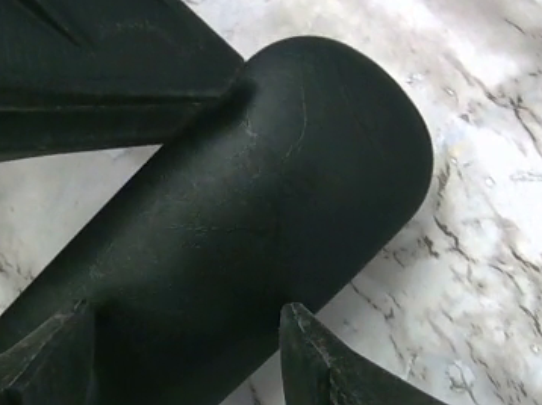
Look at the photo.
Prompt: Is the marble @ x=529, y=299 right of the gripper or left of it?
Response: Pretty sure it's right.

